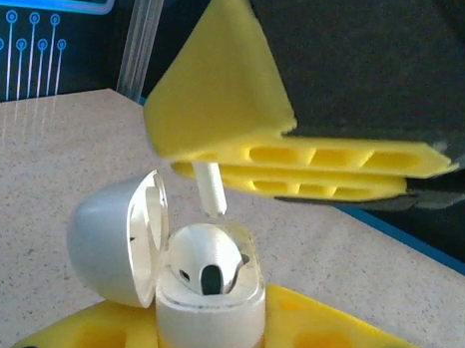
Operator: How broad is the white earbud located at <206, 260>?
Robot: Roughly 1.4 cm.
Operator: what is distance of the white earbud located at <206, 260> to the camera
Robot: Maybe 6.7 cm.
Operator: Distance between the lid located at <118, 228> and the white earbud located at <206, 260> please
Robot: Around 1.6 cm, point to point.
